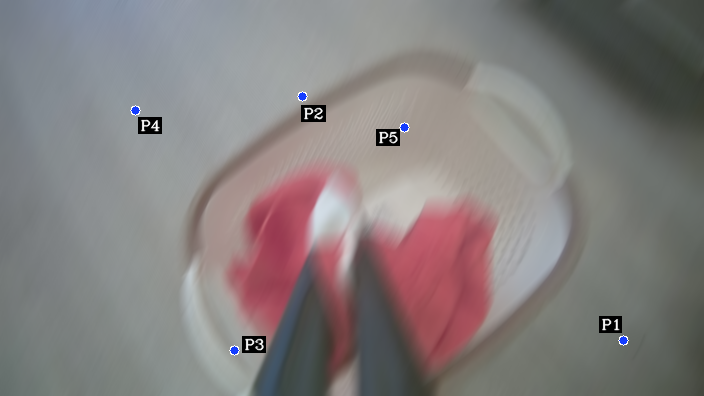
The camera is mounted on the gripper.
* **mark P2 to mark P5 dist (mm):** 183
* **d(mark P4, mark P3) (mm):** 406
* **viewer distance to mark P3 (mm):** 345
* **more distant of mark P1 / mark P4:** mark P4
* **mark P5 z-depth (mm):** 337
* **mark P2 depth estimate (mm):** 428
